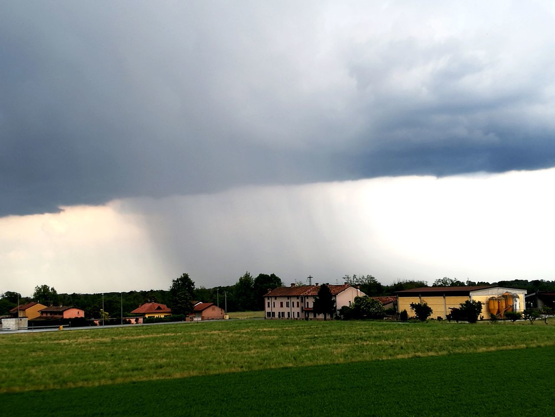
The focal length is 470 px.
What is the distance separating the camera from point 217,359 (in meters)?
33.2

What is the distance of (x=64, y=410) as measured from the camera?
1959cm

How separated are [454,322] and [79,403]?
65.2 meters

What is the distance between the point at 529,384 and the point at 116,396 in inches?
797

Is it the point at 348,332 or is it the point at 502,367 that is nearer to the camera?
the point at 502,367

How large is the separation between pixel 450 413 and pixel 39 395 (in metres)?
18.9

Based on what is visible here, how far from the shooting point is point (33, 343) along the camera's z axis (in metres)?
51.0

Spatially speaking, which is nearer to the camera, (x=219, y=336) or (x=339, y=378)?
(x=339, y=378)

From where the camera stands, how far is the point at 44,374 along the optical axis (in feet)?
92.2

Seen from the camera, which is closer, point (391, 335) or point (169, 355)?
point (169, 355)

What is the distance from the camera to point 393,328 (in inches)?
2339

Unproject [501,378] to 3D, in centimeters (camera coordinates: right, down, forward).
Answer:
(1198, 906, 2506)

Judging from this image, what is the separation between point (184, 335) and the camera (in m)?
55.8

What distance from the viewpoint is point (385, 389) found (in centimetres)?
2277

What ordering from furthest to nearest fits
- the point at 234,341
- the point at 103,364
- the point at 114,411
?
the point at 234,341 > the point at 103,364 > the point at 114,411

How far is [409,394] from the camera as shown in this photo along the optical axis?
21.7m

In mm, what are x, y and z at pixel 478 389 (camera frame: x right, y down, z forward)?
(9697, 8733, 22703)

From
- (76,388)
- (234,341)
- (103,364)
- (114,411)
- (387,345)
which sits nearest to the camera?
(114,411)

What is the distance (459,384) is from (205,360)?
1671 cm

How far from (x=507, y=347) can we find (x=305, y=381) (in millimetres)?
21494

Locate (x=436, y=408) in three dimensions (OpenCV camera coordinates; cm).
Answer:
(656, 822, 1938)

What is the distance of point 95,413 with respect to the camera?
62.1 feet

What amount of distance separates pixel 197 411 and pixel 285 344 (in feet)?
75.7
